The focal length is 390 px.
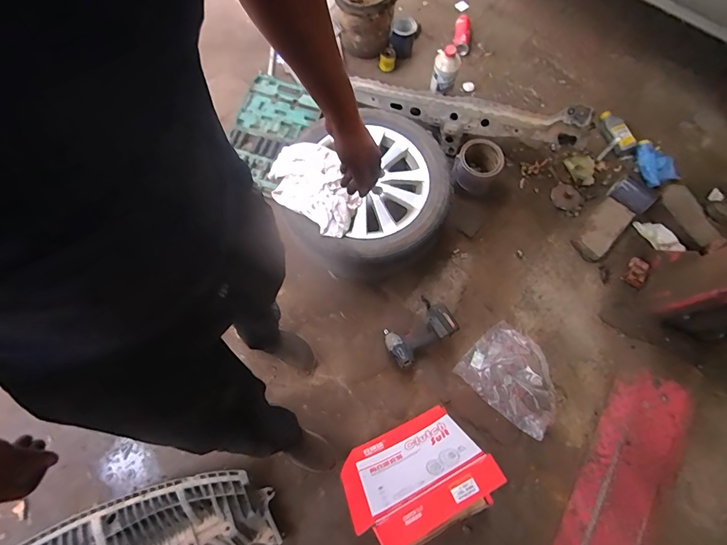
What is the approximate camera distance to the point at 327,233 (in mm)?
1264

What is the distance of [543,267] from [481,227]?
26.8cm

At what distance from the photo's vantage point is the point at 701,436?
45.21 inches

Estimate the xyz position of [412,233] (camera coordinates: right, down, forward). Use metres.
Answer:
(0.161, -0.128, 1.272)

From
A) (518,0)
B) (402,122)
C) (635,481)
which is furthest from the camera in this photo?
(518,0)

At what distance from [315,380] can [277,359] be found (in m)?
0.143

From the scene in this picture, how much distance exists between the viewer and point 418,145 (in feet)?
4.639

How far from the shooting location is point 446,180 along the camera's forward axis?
136.1cm

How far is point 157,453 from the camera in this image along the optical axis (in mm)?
1184

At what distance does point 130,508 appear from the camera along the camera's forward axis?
3.571 ft

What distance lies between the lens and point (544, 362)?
49.80 inches

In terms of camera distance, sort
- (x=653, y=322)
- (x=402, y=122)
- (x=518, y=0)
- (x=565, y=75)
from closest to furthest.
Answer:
(x=653, y=322) → (x=402, y=122) → (x=565, y=75) → (x=518, y=0)

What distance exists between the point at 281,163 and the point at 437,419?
983mm

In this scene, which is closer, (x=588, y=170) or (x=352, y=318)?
(x=352, y=318)

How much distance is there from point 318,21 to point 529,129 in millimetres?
1167

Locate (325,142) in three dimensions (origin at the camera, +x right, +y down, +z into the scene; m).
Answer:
(-0.137, -0.468, 1.394)

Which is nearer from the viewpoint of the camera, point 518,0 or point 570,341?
point 570,341

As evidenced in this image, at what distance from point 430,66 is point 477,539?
5.956ft

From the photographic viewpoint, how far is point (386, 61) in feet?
5.712

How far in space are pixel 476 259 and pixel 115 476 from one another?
138.0 centimetres

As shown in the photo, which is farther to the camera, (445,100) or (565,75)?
(565,75)

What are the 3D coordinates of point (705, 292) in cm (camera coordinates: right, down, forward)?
(96.0, 5.5, 108.6)

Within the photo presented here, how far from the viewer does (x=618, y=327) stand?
130.5cm
